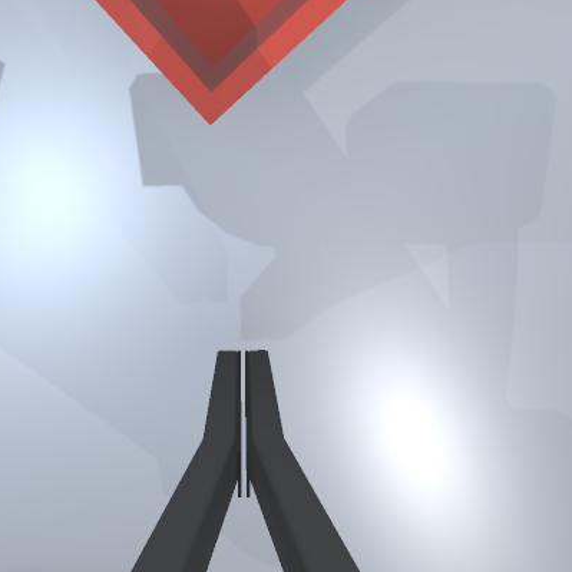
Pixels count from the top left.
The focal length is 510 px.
Comparing the spot at (532, 189) with the spot at (410, 407), the nearer to the camera is the spot at (532, 189).
The spot at (425, 99) appears at a camera distance of 4.2in.
From the lens, the spot at (404, 492) is about 7.3in away.
The camera sees the spot at (386, 101) at a depth of 4.2in.
A straight line from the spot at (410, 407) to the spot at (532, 189) would be 2.9in long.
The distance from the camera to the spot at (39, 128) comes out to 4.0in.
